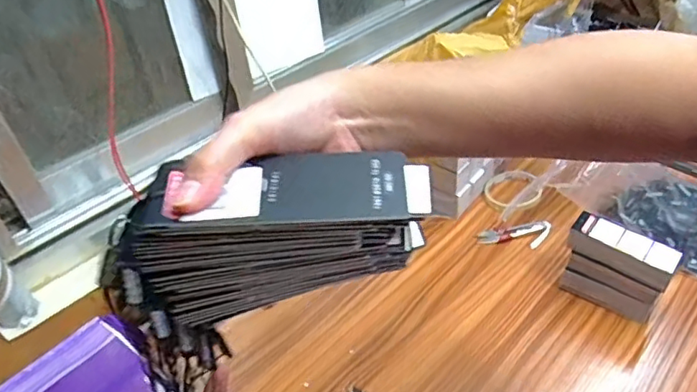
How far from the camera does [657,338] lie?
2.088 ft

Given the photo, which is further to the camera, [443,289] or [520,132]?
[443,289]

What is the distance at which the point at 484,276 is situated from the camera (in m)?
0.73

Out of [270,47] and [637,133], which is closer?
[637,133]

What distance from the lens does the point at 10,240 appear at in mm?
663

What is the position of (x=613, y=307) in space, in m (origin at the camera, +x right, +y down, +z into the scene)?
(0.326, 0.137, 0.658)

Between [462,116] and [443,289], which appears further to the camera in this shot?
[443,289]

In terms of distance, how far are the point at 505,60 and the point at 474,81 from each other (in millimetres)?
25

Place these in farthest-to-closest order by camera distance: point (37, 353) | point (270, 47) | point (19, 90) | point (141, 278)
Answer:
point (270, 47), point (19, 90), point (37, 353), point (141, 278)

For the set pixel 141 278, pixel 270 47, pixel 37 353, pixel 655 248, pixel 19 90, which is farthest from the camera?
pixel 270 47

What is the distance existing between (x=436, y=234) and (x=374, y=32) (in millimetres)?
371

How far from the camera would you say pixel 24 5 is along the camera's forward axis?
74.2 centimetres

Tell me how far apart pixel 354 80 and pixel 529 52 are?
9.7 cm

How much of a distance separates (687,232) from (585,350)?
0.773 ft

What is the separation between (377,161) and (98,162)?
60.8cm

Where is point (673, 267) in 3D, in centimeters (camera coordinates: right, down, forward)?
(35.9, 7.8, 58.3)

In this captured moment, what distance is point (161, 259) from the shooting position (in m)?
0.28

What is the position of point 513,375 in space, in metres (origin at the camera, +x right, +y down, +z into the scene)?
(0.185, 0.199, 0.607)

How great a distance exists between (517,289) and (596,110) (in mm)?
448

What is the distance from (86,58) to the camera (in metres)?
0.79

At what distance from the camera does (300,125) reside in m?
0.30

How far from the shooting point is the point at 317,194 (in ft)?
0.87

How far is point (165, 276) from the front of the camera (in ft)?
0.93
